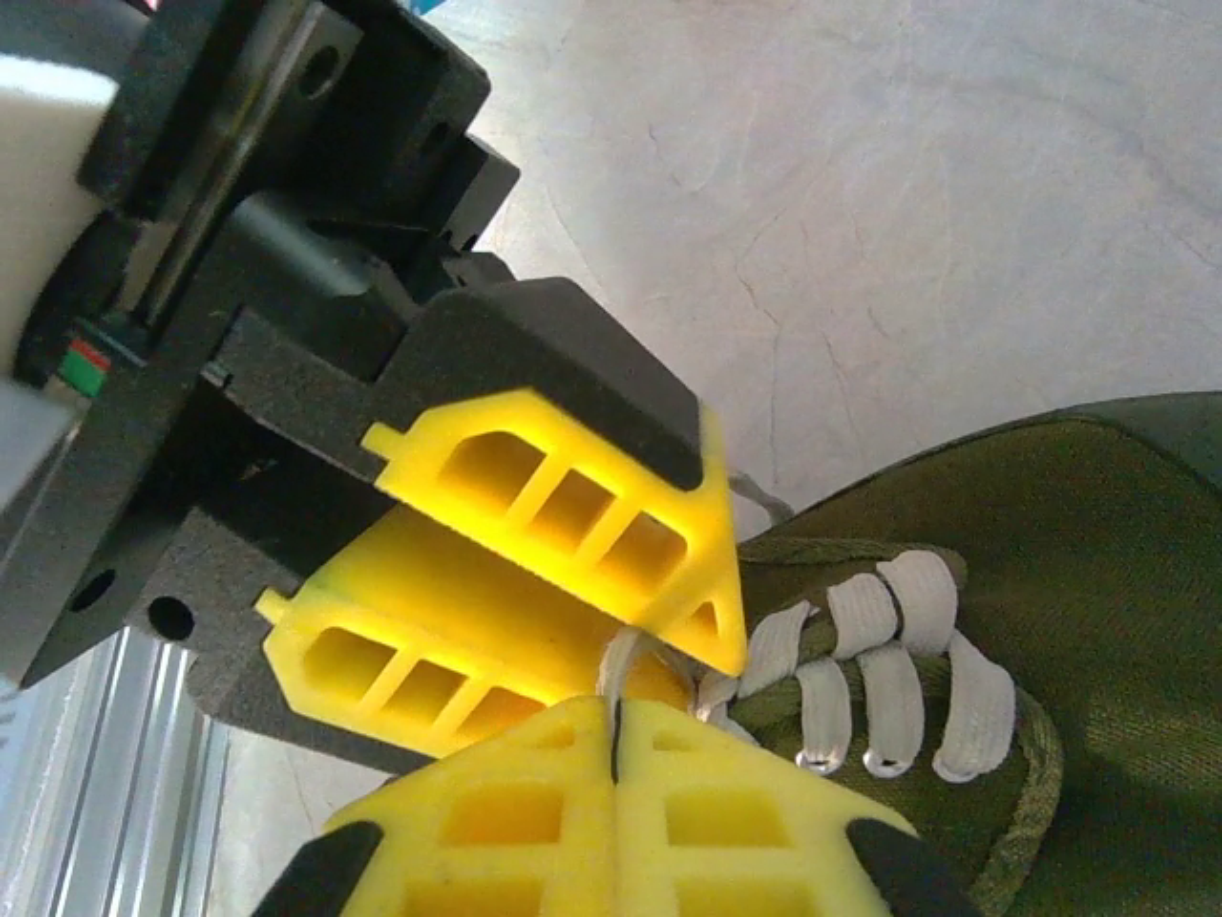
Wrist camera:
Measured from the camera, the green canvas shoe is 137 mm away.
